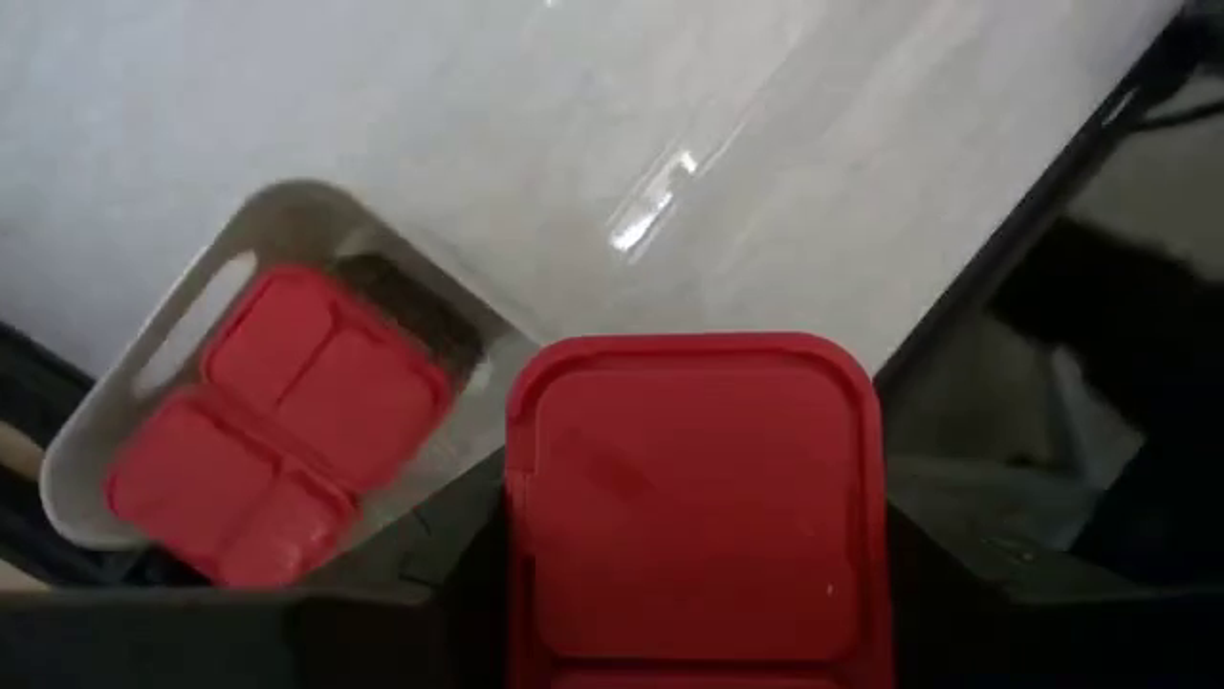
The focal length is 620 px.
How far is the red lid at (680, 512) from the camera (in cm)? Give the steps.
True span ≈ 4.7 cm
Opposite edges: (514, 516), (883, 509)
Span in the image = √((883 - 514)² + (516 - 509)²) = 369 px
Depth = focal length × true span / span in the image = 620 × 4.7 / 369 = 7.9 cm
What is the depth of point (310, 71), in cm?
24.3
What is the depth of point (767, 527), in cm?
7.5
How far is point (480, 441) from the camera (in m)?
0.274
